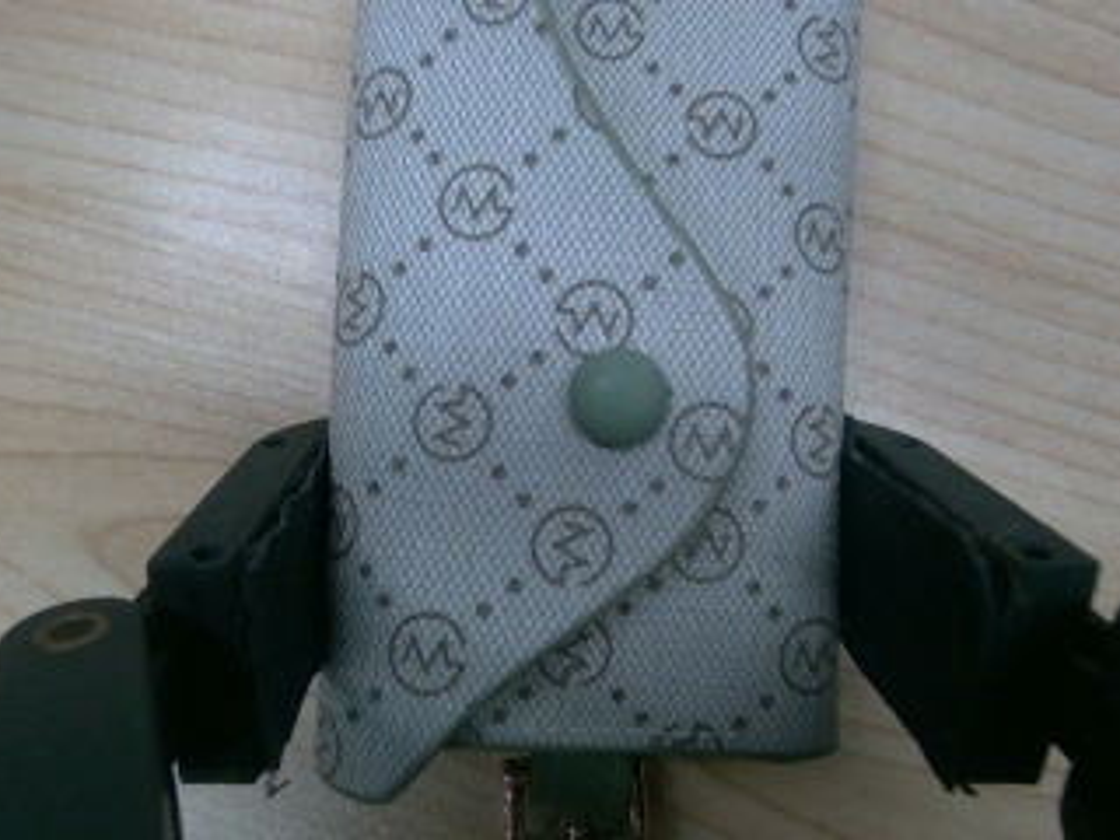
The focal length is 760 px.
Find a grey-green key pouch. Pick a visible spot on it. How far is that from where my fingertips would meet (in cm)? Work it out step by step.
Where the fingertips would meet: pixel (577, 463), depth: about 11.2 cm
Grey-green key pouch: pixel (596, 201), depth: about 7.8 cm
Ahead = object depth - fingertip depth = 7.8 - 11.2 = -3.4 cm
Right of the fingertips: about -0.1 cm
Down from the fingertips: about -2.9 cm
Straight-line distance = sqrt(ahead^2 + right^2 + down^2) = sqrt((-3.4)^2 + (-0.1)^2 + (-2.9)^2) = 4.5 cm
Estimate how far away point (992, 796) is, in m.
0.101
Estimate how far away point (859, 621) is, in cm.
8.3
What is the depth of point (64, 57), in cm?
11.0
